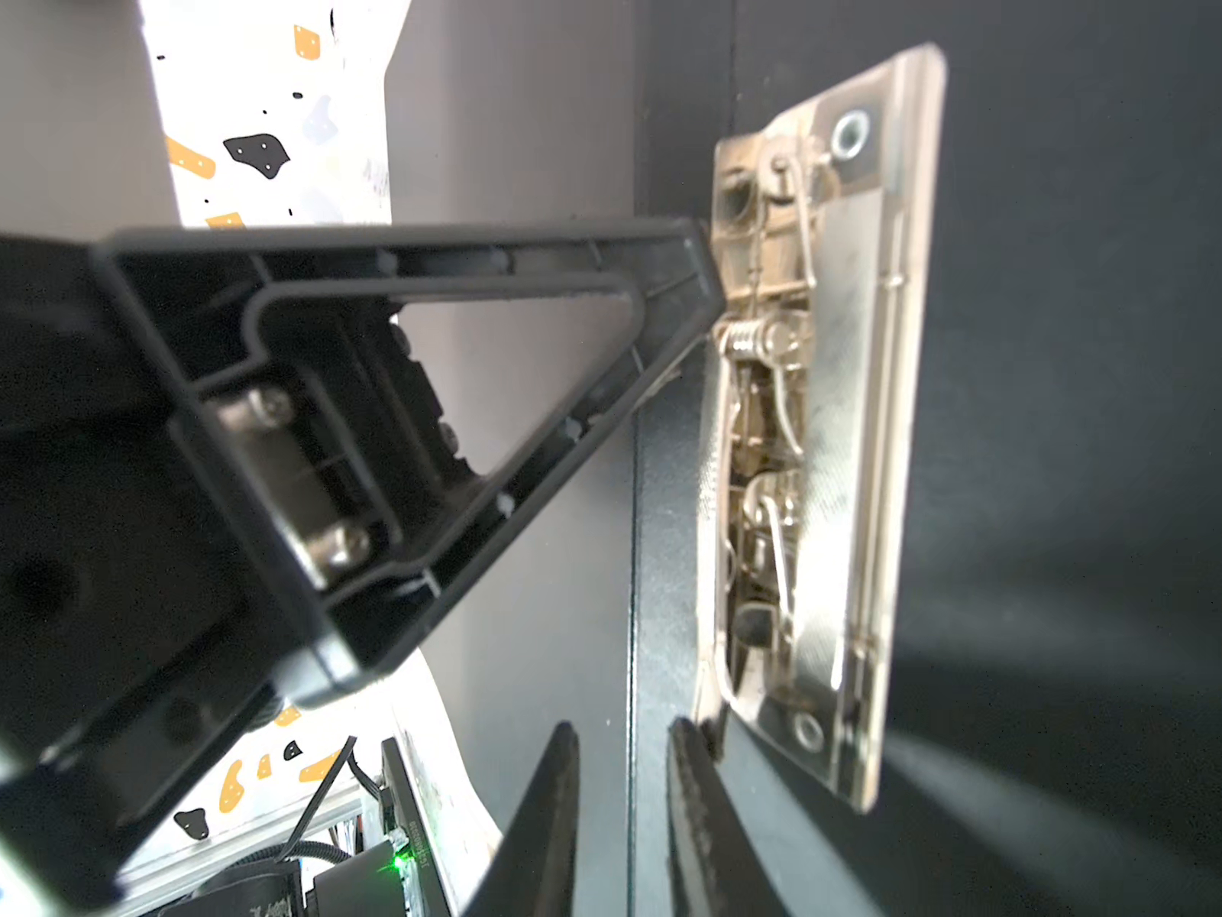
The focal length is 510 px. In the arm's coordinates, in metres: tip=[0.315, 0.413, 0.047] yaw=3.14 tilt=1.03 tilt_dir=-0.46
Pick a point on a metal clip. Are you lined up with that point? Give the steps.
Metal clip: at (813, 396)
Where the gripper would land, going straight down: (693, 714)
Error right in the picture ≈ 0.028 m
Error up in the picture ≈ 0.060 m
Picture right, in the arm's axes = (cos(yaw), sin(yaw)) = (cos(3.14), sin(3.14)) = (-1.000, 0.002)
Picture up, in the arm's axes = (-sin(yaw), cos(yaw)) = (-0.002, -1.000)
Move = error right × picture right + error up × picture up = 0.028 × (-1.000, 0.002) + 0.060 × (-0.002, -1.000) = (-0.028, -0.060) m
New position = tip + move = (0.315, 0.413) + (-0.028, -0.060) = (0.287, 0.353) m
Distance to move = √((-0.028)² + (-0.060)²) = 0.066 m
Lined up (within 0.02 m)? 0.066 ≥ 0.02, so no
